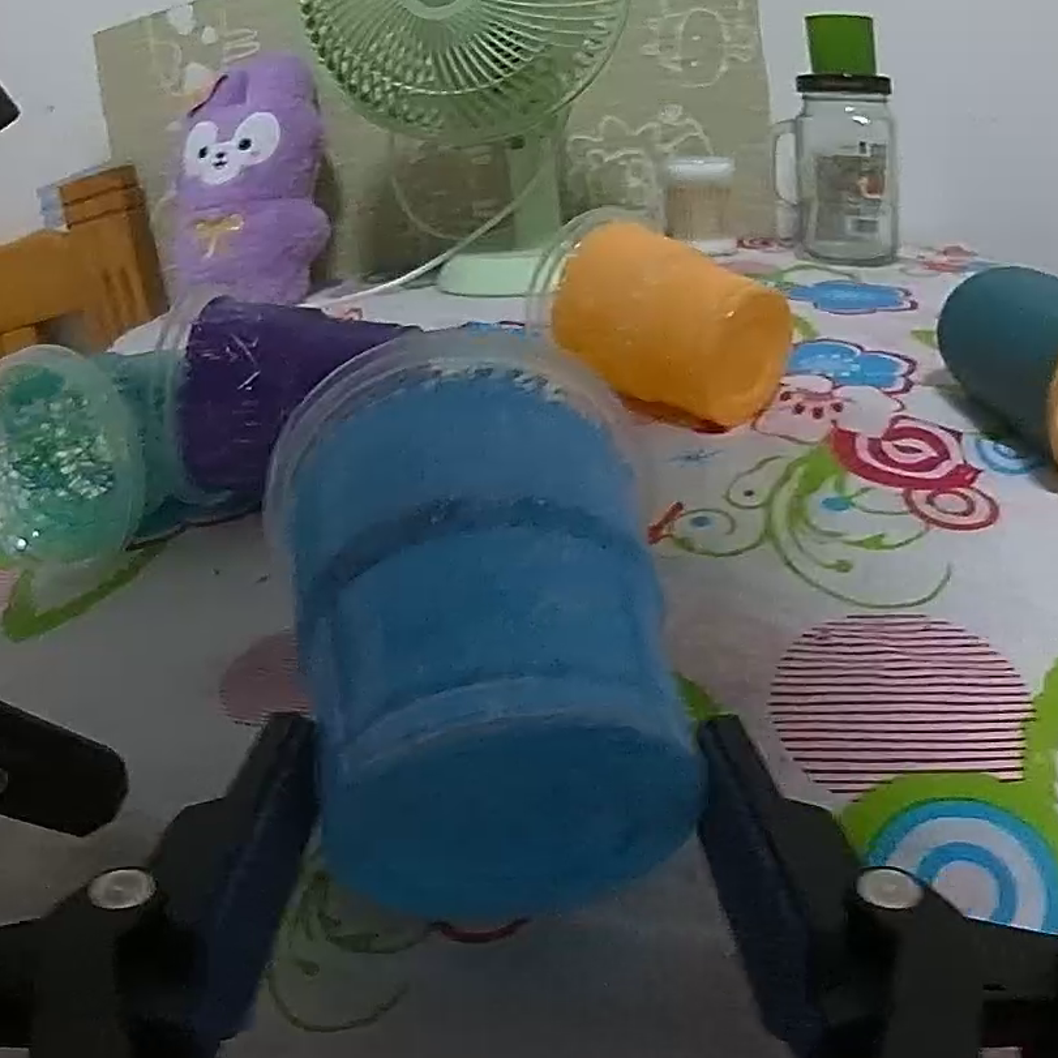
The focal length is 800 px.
- Reply with right or left: which side of the green cup at (1019, 367) is the floral cloth at (852, 598) on in the image?
- Left.
- Robot gripper fingers open to 40 millimetres: is the blue cup at (454, 491) narrow enough to fit between them?
- No.
- To put the orange cup at (679, 332) where the blue cup at (454, 491) is, should it go right or left in the photo?
- Left.
- If the floral cloth at (852, 598) were slid to the orange cup at (679, 332), which way would it move in the image, down or up?
- Up.
